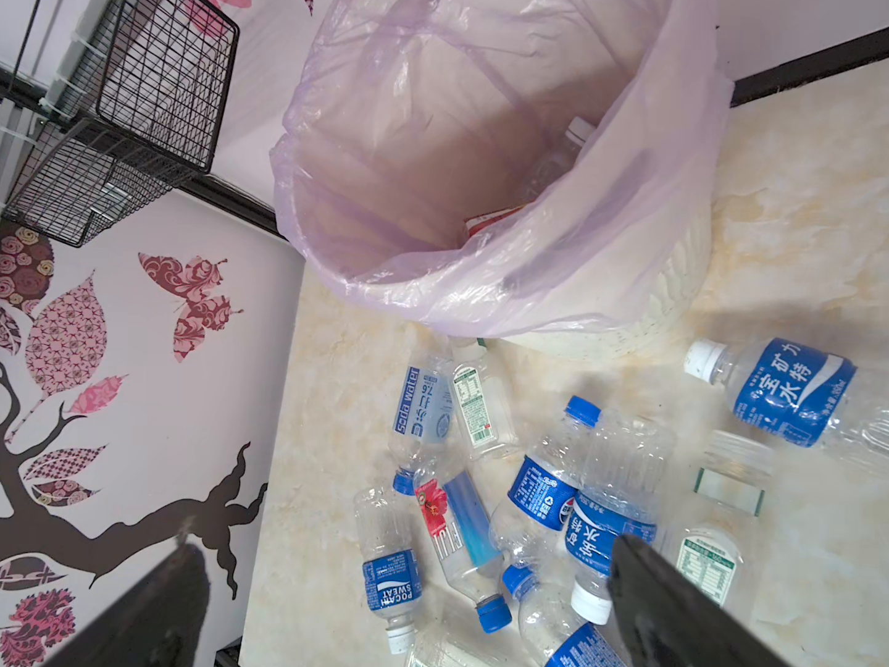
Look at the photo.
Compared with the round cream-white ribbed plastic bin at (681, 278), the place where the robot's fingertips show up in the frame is lower.
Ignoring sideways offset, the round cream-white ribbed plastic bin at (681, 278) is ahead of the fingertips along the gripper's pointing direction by 23.5 cm.
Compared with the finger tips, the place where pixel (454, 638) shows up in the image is lower.
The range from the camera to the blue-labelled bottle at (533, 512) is 38.0 cm.
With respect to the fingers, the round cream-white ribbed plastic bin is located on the right.
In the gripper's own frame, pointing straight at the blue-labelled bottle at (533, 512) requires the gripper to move down.
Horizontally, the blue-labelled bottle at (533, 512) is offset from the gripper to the right.
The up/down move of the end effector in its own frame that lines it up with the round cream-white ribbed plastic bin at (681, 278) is 2.7 cm down.
